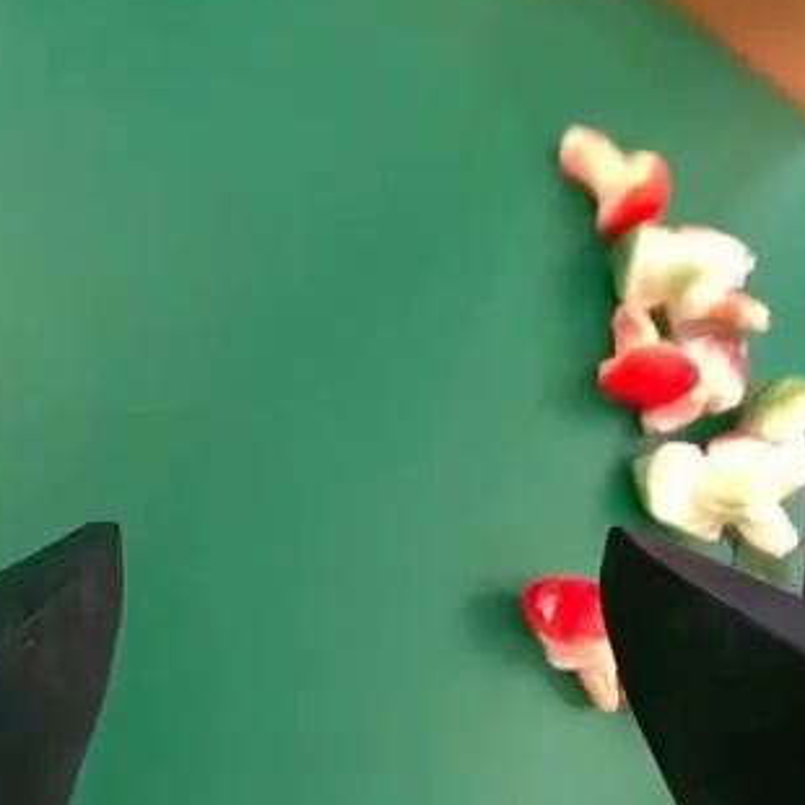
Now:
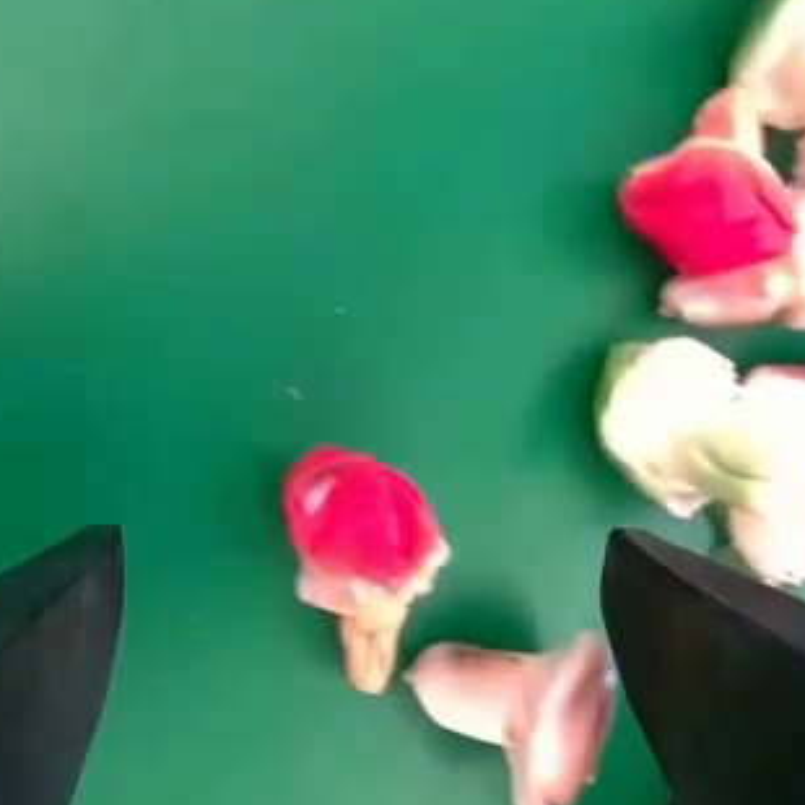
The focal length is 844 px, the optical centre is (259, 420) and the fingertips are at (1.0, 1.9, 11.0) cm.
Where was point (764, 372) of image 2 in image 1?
[713, 444]
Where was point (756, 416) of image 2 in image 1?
[723, 470]
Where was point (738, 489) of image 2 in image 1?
[738, 514]
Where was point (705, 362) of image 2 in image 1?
[684, 451]
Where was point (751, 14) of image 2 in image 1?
[613, 264]
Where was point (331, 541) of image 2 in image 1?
[576, 630]
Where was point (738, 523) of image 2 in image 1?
[745, 531]
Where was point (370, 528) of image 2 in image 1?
[589, 613]
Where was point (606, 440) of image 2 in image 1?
[657, 514]
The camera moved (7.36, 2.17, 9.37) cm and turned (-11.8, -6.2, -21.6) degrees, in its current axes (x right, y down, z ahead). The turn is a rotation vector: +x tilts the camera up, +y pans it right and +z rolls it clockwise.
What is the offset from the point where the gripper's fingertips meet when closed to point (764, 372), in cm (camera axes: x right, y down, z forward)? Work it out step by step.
In image 1: (713, 444)
Lens distortion: small
With the camera's turn undone = (713, 444) rotated by (11.8, 6.2, 21.6) degrees = (822, 464)
Disparity in y = 464 − 372 = 92 px
Pixels from centre = 464 − 420 = 44 px
Depth = (focal length × move down − pixels from centre × move ahead) / disparity = (844 × 2.17 − 44 × 9.37) / 92 = (1831.48 − 412.28) / 92 = 1419.2 / 92 = 15.4 cm
Right of the camera = (x − centre x) × depth / focal length = (764 − 259) × 15.4 / 844 = 9.2 cm
Down from the camera = (y − centre y) × depth / focal length = (372 − 420) × 15.4 / 844 = -0.9 cm
From the fingertips = (right, down, depth) − fingertips = (9.2, -0.9, 15.4) − (1.0, 1.9, 11.0) = (8.2, -2.8, 4.4) cm
Between the fingers? no
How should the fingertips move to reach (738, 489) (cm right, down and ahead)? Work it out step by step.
In image 1: (738, 514)
Lens distortion: small
With the camera's turn undone = (738, 514) rotated by (11.8, 6.2, 21.6) degrees = (811, 539)
Disparity in x = 811 − 738 = 73 px
Pixels from centre = 811 − 259 = 552 px
Depth = (focal length × move right − pixels from centre × move ahead) / disparity = (844 × 7.36 − 552 × 9.37) / 73 = (6211.84 − 5172.24) / 73 = 1039.6 / 73 = 14.2 cm
Right of the camera = (x − centre x) × depth / focal length = (738 − 259) × 14.2 / 844 = 8.1 cm
Down from the camera = (y − centre y) × depth / focal length = (489 − 420) × 14.2 / 844 = 1.2 cm
From the fingertips = (right, down, depth) − fingertips = (8.1, 1.2, 14.2) − (1.0, 1.9, 11.0) = (7.1, -0.7, 3.2) cm
Between the fingers? no
